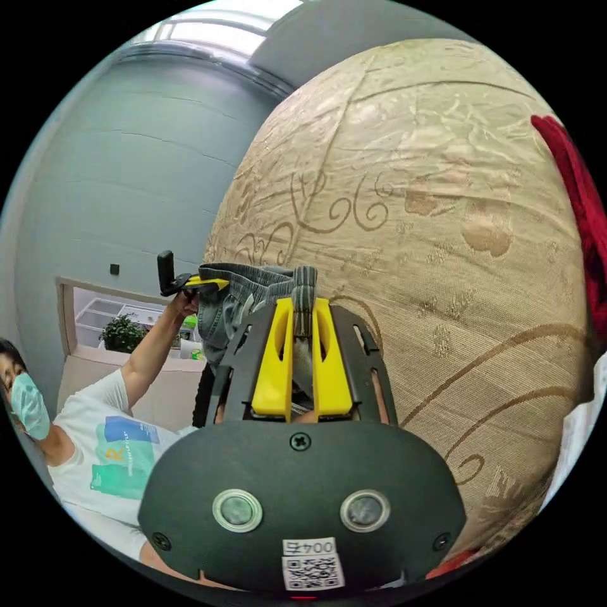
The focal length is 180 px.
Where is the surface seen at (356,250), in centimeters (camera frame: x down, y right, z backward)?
(-10.1, 9.1, -29.3)

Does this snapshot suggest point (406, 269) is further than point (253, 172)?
No

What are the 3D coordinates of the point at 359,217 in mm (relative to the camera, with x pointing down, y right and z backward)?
(-167, 101, -295)

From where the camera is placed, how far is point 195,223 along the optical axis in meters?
1.750

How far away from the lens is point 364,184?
290 mm

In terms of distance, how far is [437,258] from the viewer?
192 mm

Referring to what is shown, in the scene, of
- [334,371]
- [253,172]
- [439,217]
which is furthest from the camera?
[253,172]

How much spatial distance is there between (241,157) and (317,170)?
85.62 inches

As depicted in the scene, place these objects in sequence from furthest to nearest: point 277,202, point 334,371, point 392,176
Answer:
1. point 277,202
2. point 392,176
3. point 334,371

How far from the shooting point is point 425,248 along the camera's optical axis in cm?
20.6

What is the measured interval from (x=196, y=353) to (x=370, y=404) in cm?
385.3

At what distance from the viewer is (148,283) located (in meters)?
1.663

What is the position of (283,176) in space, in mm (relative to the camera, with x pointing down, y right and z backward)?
(-484, -78, -542)

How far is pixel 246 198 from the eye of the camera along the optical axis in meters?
0.804

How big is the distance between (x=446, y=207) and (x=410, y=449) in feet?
0.953

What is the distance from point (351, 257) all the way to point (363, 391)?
27.0cm

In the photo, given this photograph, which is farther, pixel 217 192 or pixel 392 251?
pixel 217 192

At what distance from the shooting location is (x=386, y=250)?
9.94 inches

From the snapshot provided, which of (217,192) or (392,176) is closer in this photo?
(392,176)

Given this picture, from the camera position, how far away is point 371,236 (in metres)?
0.274

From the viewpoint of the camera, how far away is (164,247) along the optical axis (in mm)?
1634

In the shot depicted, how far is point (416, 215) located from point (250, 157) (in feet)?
4.675

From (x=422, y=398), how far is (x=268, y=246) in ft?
1.749
